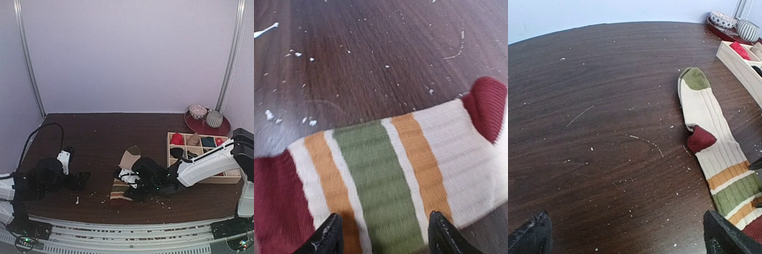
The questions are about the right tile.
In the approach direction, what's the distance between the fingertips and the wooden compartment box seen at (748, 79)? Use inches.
11.5 in
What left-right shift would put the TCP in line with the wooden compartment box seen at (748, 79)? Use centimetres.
Right by 27.6 cm
